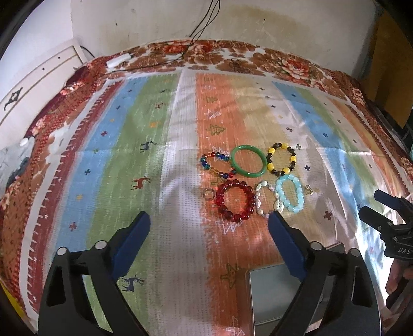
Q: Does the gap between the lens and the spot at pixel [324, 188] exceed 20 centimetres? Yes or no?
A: Yes
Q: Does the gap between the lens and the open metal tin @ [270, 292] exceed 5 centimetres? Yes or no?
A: Yes
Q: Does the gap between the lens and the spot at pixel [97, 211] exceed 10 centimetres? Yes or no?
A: Yes
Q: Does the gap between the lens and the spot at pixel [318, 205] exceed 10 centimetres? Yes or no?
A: Yes
